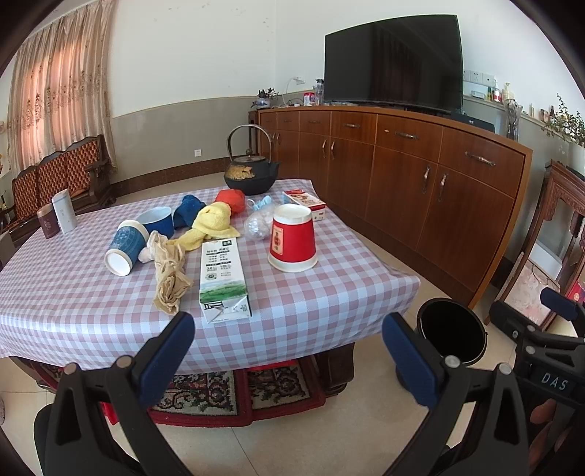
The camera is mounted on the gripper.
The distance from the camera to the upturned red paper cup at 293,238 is 1.0 feet.
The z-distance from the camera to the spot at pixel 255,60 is 6.8 feet.
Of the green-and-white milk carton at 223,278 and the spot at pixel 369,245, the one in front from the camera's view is the green-and-white milk carton at 223,278.
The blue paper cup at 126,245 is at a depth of 1.0 feet.
